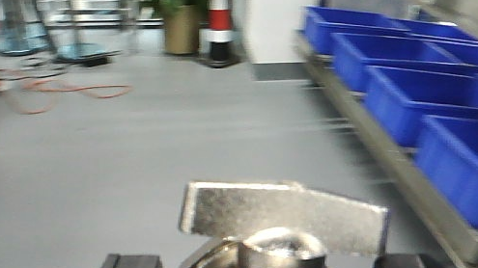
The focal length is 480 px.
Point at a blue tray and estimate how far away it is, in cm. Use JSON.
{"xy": [351, 48], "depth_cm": 201.5}
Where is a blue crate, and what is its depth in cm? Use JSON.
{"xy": [465, 149], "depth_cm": 125.4}
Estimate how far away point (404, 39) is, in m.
2.241
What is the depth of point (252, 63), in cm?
300.9
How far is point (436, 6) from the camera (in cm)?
137.7
